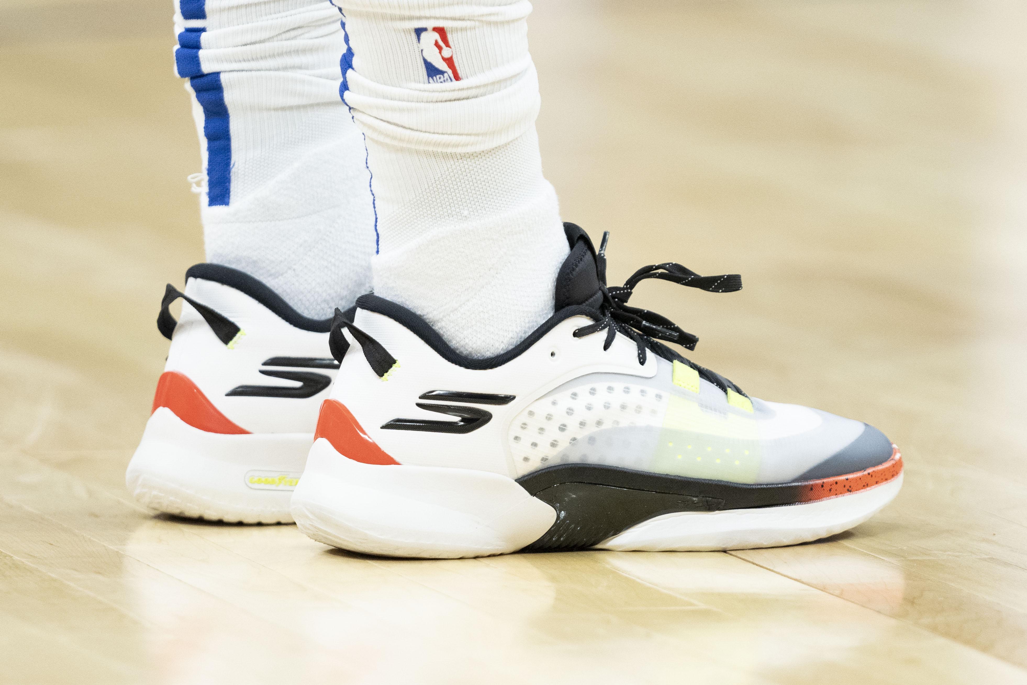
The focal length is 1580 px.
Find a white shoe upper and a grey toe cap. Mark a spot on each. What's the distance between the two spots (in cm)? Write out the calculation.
White shoe upper: pixel (581, 410), depth ~ 82.0 cm
Grey toe cap: pixel (853, 456), depth ~ 86.0 cm
Offset in the image plane ~ 15.3 cm
Depth offset = 86.0 - 82.0 = 4.0 cm
Distance = sqrt(offset in the image plane**2 + depth offset**2) = sqrt(15.3**2 + 4.0**2) = 15.8 cm
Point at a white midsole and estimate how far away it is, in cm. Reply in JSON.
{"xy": [522, 517], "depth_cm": 81.3}
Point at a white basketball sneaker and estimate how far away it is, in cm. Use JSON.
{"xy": [571, 437], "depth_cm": 82.0}
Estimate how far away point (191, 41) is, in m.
0.888
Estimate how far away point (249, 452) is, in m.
0.888
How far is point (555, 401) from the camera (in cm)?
81.6
